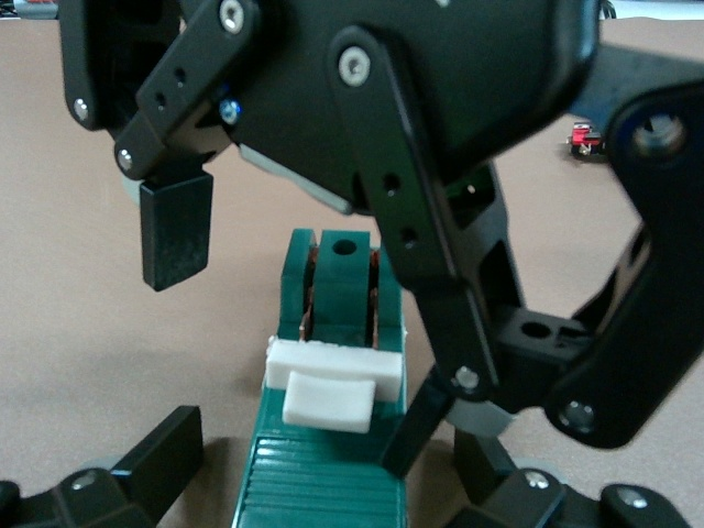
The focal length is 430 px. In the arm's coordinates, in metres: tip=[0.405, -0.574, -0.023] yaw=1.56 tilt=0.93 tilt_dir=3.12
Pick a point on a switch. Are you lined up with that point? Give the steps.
Switch: pixel (325, 484)
Spot straight below the gripper: (328, 429)
Error right in the image ≈ 0.002 m
Error up in the image ≈ -0.037 m
Image right, in the arm's axes = (cos(yaw), sin(yaw)) = (cos(1.56), sin(1.56)) = (0.011, 1.000)
Image up, in the arm's axes = (-sin(yaw), cos(yaw)) = (-1.000, 0.011)
Move = error right × image right + error up × image up = 0.002 × (0.011, 1.000) + (-0.037) × (-1.000, 0.011) = (0.037, 0.002) m
Target = tip + move = (0.405, -0.574) + (0.037, 0.002) = (0.442, -0.572) m
Length of the move = √(0.037² + 0.002²) = 0.037 m
Lined up (within 0.02 m)? 0.037 ≥ 0.02, so no
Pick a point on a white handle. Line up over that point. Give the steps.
White handle: pixel (332, 385)
Spot straight below the gripper: (328, 429)
Error right in the image ≈ 0.004 m
Error up in the image ≈ -0.017 m (measured in the arm's xy plane; from this camera angle, the point appears above the landing spot)
Image right, in the arm's axes = (cos(yaw), sin(yaw)) = (cos(1.56), sin(1.56)) = (0.011, 1.000)
Image up, in the arm's axes = (-sin(yaw), cos(yaw)) = (-1.000, 0.011)
Move = error right × image right + error up × image up = 0.004 × (0.011, 1.000) + (-0.017) × (-1.000, 0.011) = (0.017, 0.004) m
Target = tip + move = (0.405, -0.574) + (0.017, 0.004) = (0.422, -0.570) m
Length of the move = √(0.017² + 0.004²) = 0.017 m
Lined up before moving (within 0.02 m)? 0.017 < 0.02, so yes
